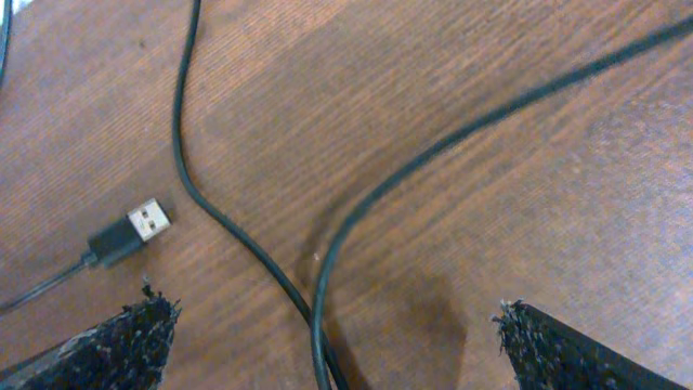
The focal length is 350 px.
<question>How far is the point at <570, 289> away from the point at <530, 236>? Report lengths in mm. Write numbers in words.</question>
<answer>Twenty millimetres</answer>
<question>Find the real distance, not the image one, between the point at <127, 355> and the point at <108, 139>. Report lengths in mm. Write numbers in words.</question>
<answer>One hundred thirty-six millimetres</answer>
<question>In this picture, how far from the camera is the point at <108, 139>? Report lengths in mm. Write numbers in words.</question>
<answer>One hundred seventy-two millimetres</answer>
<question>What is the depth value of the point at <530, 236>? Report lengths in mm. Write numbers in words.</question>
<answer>One hundred seventeen millimetres</answer>
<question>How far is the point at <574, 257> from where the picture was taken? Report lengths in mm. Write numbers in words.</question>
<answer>One hundred thirteen millimetres</answer>
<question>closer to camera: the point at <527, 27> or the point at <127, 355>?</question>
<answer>The point at <127, 355></answer>
